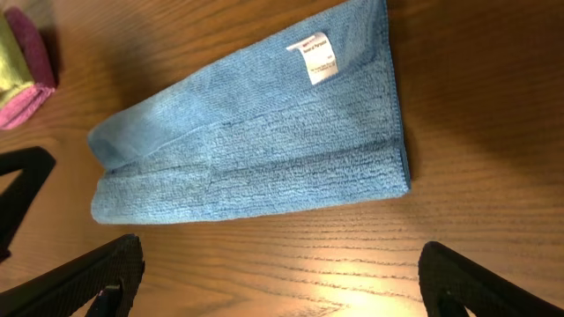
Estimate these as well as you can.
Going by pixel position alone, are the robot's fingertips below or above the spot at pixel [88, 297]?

above

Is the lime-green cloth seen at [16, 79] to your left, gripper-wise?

yes

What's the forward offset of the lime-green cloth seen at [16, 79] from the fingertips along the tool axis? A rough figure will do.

27 centimetres

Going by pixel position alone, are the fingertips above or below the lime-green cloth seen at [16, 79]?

below

